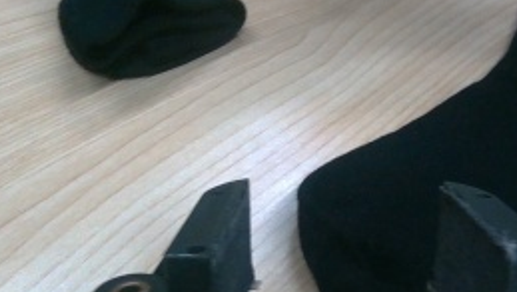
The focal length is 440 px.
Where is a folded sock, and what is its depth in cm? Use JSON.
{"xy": [140, 9], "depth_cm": 16.8}
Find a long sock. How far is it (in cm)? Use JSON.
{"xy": [482, 163], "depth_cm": 18.7}
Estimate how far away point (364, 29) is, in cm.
23.8
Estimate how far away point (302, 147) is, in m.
0.18
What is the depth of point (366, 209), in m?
0.16
